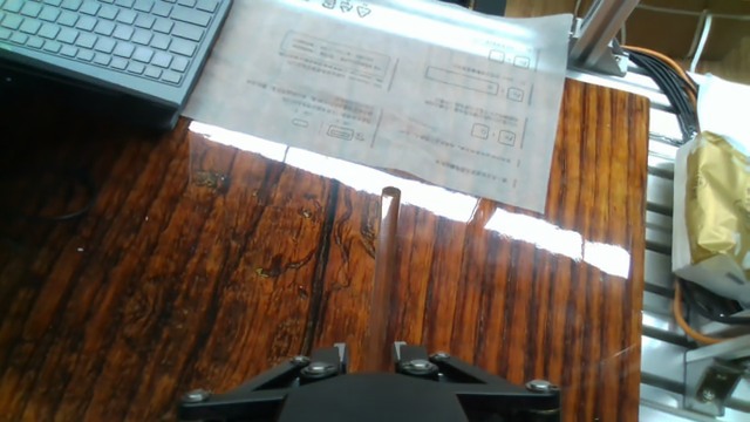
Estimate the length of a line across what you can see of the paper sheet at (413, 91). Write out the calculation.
Real size ≈ 34.2 cm
Endpoints: (210, 59), (557, 114)
Apparent size = √((557 − 210)² + (114 − 59)²) = 351 px
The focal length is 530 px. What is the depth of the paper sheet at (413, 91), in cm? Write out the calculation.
Distance = focal length × real size / apparent size = 530 × 34.2 / 351 = 51.6 cm
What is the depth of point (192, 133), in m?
0.481
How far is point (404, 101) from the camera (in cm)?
51.2
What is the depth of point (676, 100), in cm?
53.6
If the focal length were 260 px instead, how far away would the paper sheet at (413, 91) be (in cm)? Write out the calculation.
Distance = focal length × real size / apparent size = 260 × 34.2 / 351 = 25.3 cm
